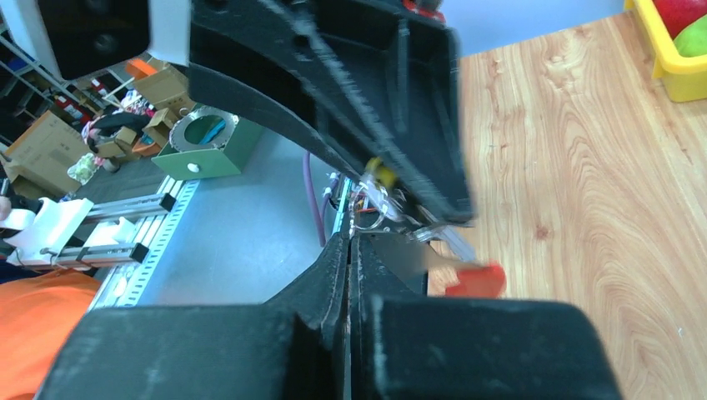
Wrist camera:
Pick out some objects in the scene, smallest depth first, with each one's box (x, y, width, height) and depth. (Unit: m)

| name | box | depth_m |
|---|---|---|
| yellow plastic basket | [624, 0, 83, 102] | 0.356 |
| green box | [153, 118, 111, 62] | 0.631 |
| metal rail | [83, 193, 93, 30] | 0.682 |
| cardboard box | [133, 60, 62, 56] | 2.647 |
| cardboard box | [143, 108, 35, 40] | 2.804 |
| cardboard box | [97, 127, 41, 31] | 3.105 |
| cardboard box | [6, 112, 84, 84] | 3.165 |
| red object | [54, 95, 39, 28] | 3.696 |

